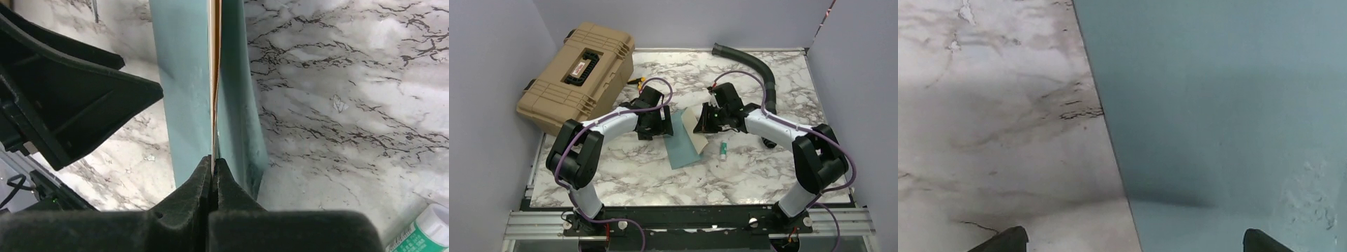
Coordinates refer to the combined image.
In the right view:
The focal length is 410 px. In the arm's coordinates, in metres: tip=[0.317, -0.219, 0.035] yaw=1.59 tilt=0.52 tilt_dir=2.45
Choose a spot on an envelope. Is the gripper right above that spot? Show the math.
Envelope: pixel (1232, 89)
Going straight down, the gripper lands at: (1118, 210)
Gap right in the picture ≈ 0.045 m
Gap up in the picture ≈ 0.048 m
Picture right, in the arm's axes = (cos(yaw), sin(yaw)) = (cos(1.59), sin(1.59)) = (-0.019, 1.000)
Picture up, in the arm's axes = (-sin(yaw), cos(yaw)) = (-1.000, -0.019)
Move = gap right × picture right + gap up × picture up = 0.045 × (-0.019, 1.000) + 0.048 × (-1.000, -0.019) = (-0.049, 0.044) m
Goal = tip + move = (0.317, -0.219) + (-0.049, 0.044) = (0.268, -0.175) m
Distance to move = √((-0.049)² + 0.044²) = 0.066 m
Lined up (within 0.02 m)? 0.066 ≥ 0.02, so no
